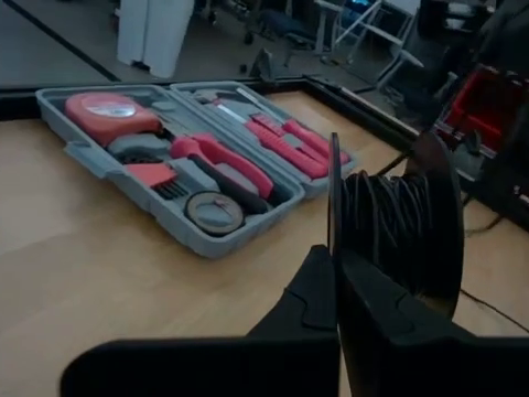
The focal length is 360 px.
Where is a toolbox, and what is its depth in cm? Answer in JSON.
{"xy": [177, 159], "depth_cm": 30.1}
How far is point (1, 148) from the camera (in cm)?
24.9
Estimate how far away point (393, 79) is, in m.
3.13
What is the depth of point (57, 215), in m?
0.22
